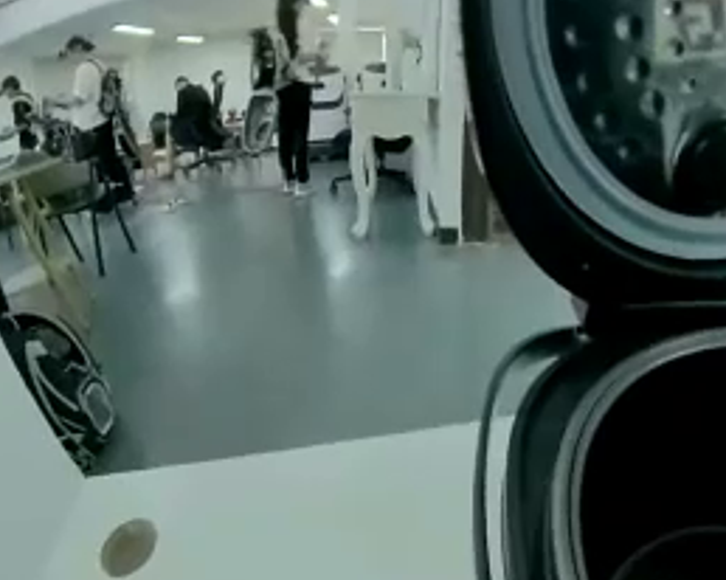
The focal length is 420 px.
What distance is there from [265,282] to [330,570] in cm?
204.7

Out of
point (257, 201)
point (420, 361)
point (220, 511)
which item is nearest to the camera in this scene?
point (220, 511)

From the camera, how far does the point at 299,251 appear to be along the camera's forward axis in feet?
8.408

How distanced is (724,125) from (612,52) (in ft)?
0.213

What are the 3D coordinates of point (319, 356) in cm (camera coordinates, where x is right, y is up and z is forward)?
(-16.6, -23.9, 166.7)

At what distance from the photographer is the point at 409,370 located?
1515mm

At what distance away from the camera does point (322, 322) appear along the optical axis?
6.151 feet

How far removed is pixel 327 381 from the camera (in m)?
1.533

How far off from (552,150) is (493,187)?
0.028 meters

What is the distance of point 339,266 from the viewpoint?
2.327 metres

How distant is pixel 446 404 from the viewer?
133.6 centimetres

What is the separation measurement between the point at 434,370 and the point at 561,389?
1.390 metres

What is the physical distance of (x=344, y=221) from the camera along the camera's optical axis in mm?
2935

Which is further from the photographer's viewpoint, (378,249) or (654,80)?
(378,249)

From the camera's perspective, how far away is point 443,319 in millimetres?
1765

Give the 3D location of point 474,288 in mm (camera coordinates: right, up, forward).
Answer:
(496, 16, 1953)

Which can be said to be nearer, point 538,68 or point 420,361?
point 538,68

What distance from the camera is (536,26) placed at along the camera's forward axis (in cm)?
13.2

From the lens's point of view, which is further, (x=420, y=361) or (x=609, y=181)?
(x=420, y=361)

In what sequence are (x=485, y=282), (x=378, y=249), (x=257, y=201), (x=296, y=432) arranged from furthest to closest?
(x=257, y=201), (x=378, y=249), (x=485, y=282), (x=296, y=432)

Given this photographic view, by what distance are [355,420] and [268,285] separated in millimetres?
1073

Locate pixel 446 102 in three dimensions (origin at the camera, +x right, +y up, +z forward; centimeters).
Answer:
(34.3, 92.1, 208.7)

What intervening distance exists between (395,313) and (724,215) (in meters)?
1.700
